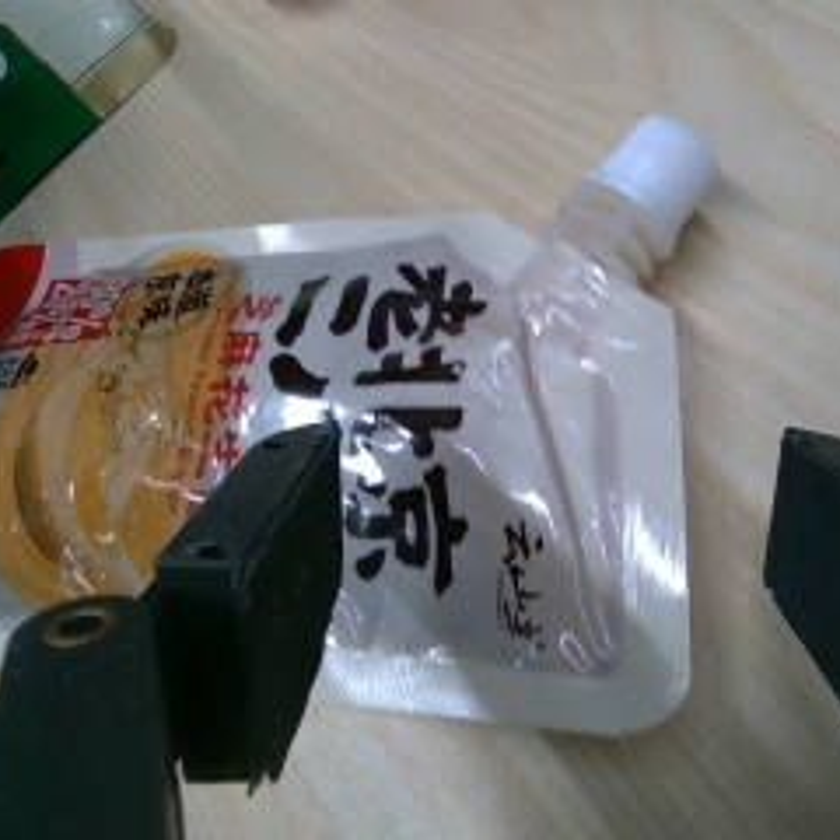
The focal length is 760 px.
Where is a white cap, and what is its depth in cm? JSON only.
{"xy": [652, 173], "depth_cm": 12.8}
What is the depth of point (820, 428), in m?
0.119
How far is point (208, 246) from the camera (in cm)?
16.5
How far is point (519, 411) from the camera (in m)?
0.118
